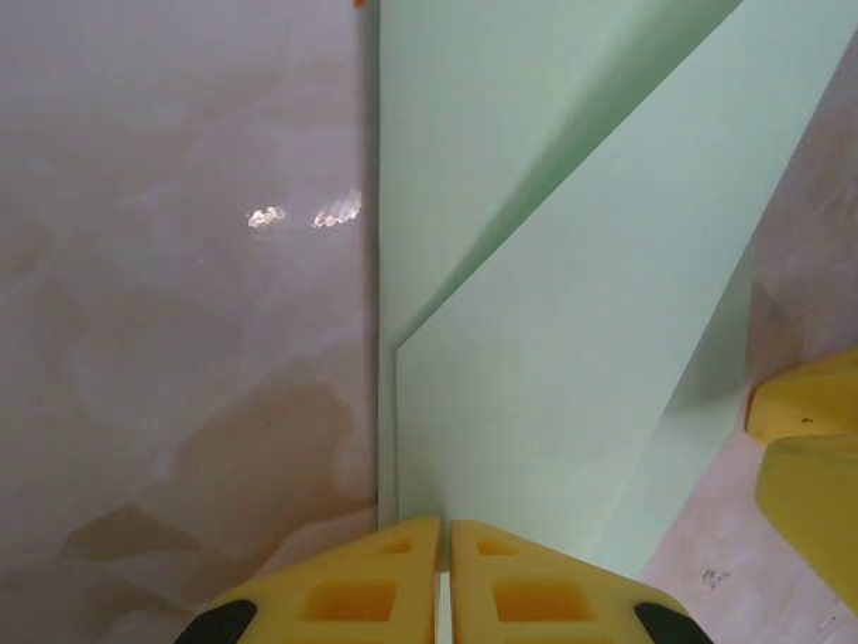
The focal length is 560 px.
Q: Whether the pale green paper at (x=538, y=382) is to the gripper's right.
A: yes
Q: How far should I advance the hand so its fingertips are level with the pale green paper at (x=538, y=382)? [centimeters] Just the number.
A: 2.2
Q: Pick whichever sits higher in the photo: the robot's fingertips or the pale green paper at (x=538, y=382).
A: the pale green paper at (x=538, y=382)
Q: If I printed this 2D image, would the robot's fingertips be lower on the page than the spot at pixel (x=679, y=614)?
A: no
